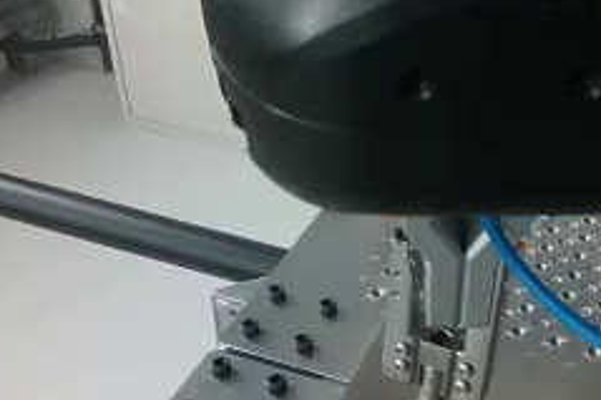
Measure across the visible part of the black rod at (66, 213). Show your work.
Actual size ≈ 2.7 cm
Opposite edges: (61, 232), (72, 193)
Apparent size = √((72 - 61)² + (232 - 193)²) = 41 px
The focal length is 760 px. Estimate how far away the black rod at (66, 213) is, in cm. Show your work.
Depth = focal length · actual size / apparent size = 760 · 2.7 / 41 = 50.0 cm
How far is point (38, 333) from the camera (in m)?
1.362
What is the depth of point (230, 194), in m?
1.694
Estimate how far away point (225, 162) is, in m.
1.797
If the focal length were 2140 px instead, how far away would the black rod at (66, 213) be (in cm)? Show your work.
Depth = focal length · actual size / apparent size = 2140 · 2.7 / 41 = 140.9 cm
